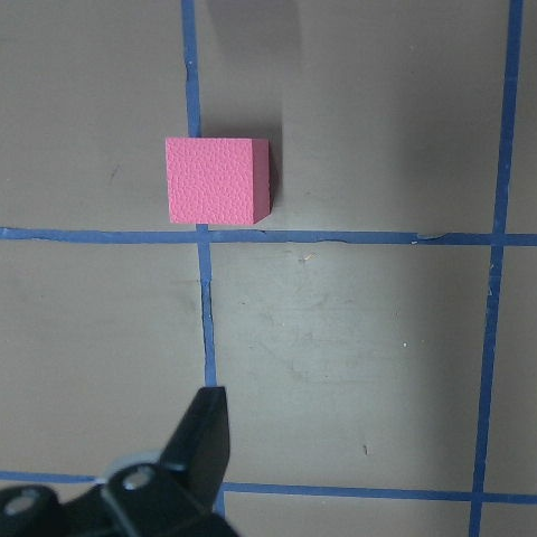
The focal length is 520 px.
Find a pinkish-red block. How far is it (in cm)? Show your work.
Pixel: (217, 176)
Opposite edges: (217, 139), (217, 223)
Apparent size = 223 - 139 = 84 px
Physical size ≈ 5.7 cm
Distance = focal length · physical size / apparent size = 520 · 5.7 / 84 = 35.3 cm
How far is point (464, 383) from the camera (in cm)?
45.0
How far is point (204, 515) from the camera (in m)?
0.081
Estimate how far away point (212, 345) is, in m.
0.455
